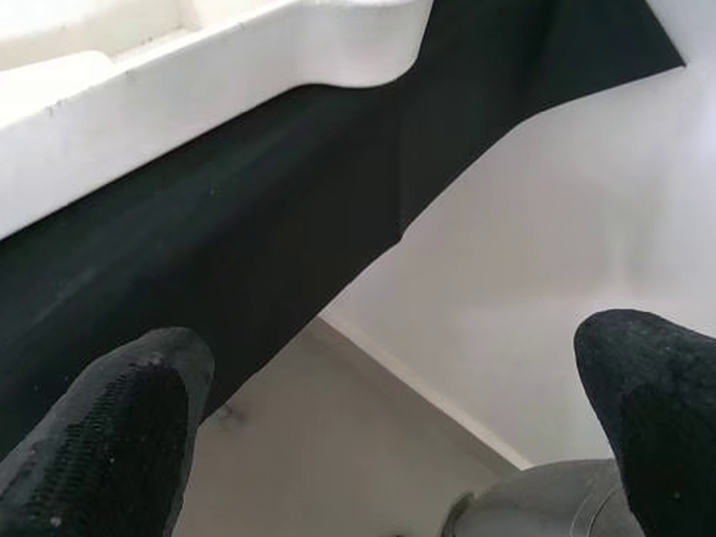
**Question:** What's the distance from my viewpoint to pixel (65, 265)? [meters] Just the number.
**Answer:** 0.168

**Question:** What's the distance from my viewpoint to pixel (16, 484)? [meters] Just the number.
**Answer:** 0.061

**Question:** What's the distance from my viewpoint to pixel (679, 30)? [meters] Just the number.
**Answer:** 0.358

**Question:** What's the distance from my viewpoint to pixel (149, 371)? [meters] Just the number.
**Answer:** 0.082

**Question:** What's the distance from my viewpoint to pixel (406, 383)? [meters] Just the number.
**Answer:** 0.897

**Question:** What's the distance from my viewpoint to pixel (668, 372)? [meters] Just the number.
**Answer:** 0.077

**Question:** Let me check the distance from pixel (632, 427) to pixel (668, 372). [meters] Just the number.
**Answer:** 0.011

